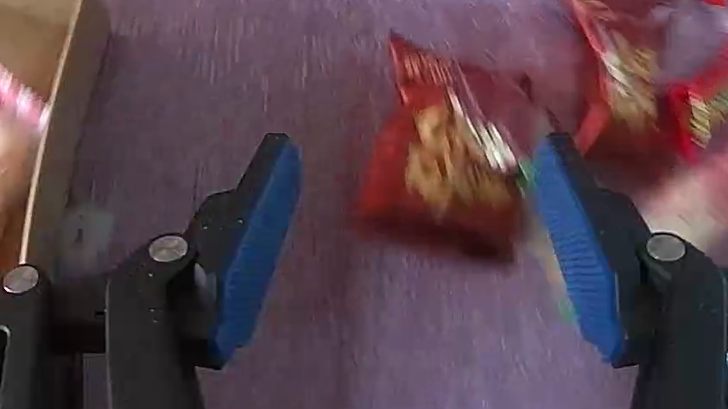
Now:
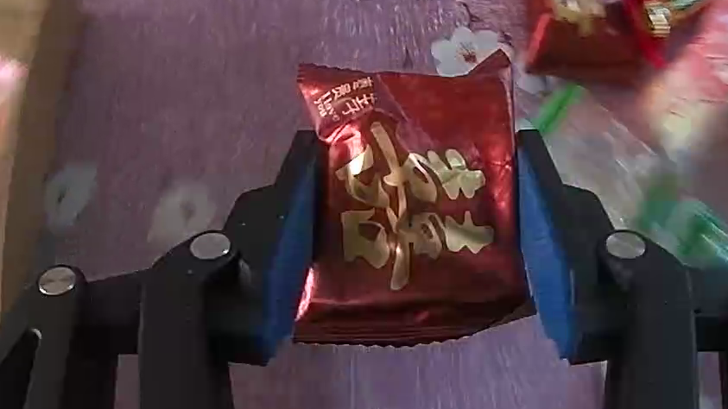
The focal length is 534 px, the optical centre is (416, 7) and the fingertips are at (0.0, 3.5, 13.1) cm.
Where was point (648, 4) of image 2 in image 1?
[693, 100]
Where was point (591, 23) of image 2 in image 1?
[642, 122]
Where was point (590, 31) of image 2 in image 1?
[639, 129]
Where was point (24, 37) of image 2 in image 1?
[46, 55]
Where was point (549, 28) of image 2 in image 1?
[601, 120]
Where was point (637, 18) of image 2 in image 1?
[682, 114]
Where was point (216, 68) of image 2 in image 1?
[257, 116]
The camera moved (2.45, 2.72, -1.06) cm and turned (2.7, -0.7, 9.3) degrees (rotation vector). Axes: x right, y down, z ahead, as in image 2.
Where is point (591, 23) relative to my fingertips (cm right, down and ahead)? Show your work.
Same point in image 1: (642, 122)
Lens distortion: large, but it mostly cancels out here
Without the rotation = (642, 122) rotated by (-2.7, 0.7, -9.3) degrees = (670, 110)
Disparity in y = 110 − 23 = 87 px
Pixels from centre = 110 − 7 = 103 px
Depth = (focal length × move down − pixels from centre × move ahead) ÷ disparity = (534 × 2.72 − 103 × (-1.06)) ÷ 87 = (1452.48 − (-109.18)) ÷ 87 = 1561.66 ÷ 87 = 18.0 cm
Right of the camera ≈ 6.1 cm
Down from the camera ≈ 0.6 cm
Offset = (right, down, depth) − fingertips = (6.1, 0.6, 18.0) − (0.0, 3.5, 13.1) = (6.1, -2.9, 4.9) cm
Between the fingers? no
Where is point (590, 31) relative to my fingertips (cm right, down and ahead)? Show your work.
Same point in image 1: (639, 129)
Lens distortion: large, but it mostly cancels out here
Without the rotation = (639, 129) rotated by (-2.7, 0.7, -9.3) degrees = (668, 117)
Disparity in y = 117 − 31 = 86 px
Pixels from centre = 117 − 7 = 110 px
Depth = (focal length × move down − pixels from centre × move ahead) ÷ disparity = (534 × 2.72 − 110 × (-1.06)) ÷ 86 = (1452.48 − (-116.6)) ÷ 86 = 1569.08 ÷ 86 = 18.2 cm
Right of the camera ≈ 6.2 cm
Down from the camera ≈ 0.9 cm
Offset = (right, down, depth) − fingertips = (6.2, 0.9, 18.2) − (0.0, 3.5, 13.1) = (6.2, -2.6, 5.1) cm
Between the fingers? no
